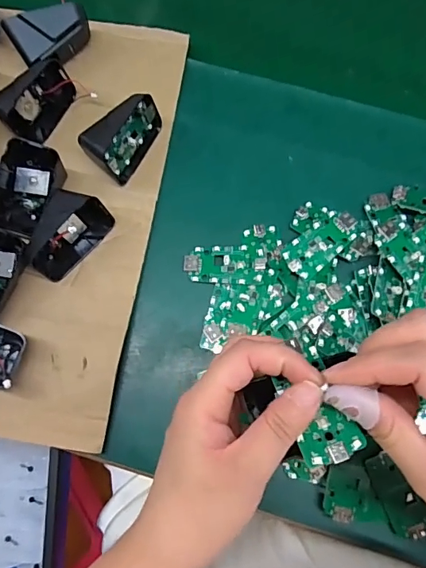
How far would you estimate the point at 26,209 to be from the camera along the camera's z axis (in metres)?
0.358

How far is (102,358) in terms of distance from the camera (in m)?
0.333

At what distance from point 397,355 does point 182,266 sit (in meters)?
0.199

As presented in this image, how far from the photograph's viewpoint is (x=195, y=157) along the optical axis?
390mm

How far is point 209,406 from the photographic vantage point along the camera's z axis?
0.716ft

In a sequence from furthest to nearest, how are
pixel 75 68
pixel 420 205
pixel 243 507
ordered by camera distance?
pixel 75 68 > pixel 420 205 > pixel 243 507

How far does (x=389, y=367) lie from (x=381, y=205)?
208 millimetres

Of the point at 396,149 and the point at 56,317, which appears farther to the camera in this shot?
the point at 396,149

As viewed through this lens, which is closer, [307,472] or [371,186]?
[307,472]

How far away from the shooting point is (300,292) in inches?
13.84

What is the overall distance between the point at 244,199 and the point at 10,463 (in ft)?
1.428

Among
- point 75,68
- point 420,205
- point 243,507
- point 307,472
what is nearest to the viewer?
point 243,507

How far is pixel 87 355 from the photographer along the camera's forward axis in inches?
13.26

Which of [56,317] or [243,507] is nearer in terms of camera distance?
[243,507]

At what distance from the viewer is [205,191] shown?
38.2cm

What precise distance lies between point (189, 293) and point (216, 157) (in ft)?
0.411

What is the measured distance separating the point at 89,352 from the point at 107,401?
40mm

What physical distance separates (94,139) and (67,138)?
0.193 ft

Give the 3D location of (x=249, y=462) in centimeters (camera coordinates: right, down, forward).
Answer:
(1.6, 8.1, 20.2)

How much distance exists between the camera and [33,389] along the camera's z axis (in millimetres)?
336

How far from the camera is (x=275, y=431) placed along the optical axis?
0.688 feet

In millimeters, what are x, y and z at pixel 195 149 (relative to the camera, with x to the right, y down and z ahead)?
(-15, -118, 392)

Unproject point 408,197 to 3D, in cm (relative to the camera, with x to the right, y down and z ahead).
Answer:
(16.1, -7.1, 36.9)
